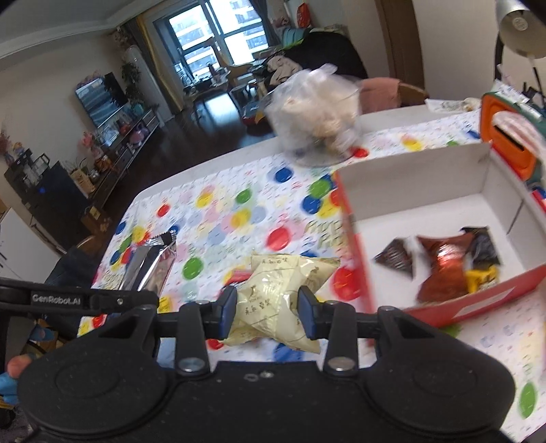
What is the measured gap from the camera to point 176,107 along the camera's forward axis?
421.1 cm

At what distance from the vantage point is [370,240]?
368 mm

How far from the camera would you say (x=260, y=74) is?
6.886ft

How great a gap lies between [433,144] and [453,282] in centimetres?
37.9

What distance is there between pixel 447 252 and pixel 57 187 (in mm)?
2697

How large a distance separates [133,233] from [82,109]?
3.369 metres

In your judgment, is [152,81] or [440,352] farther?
[152,81]

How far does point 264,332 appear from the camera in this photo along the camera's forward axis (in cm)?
13.1

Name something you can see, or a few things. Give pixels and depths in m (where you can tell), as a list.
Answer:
- red box (358, 273)
- puffy pale-yellow snack bag (278, 289): 0.136 m

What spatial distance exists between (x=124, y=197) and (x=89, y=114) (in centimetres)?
151.6

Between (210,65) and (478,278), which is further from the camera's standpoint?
(210,65)

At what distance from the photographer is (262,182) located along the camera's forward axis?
0.562 metres

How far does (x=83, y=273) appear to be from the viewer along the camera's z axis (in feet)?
2.101

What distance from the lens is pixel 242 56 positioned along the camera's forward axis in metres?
3.916

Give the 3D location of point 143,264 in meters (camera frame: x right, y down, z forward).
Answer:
(-0.110, 0.028, 0.205)

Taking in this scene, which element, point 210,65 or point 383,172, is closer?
point 383,172

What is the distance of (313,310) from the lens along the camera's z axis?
10.2cm

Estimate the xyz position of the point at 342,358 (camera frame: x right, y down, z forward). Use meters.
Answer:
(0.019, 0.033, 0.059)
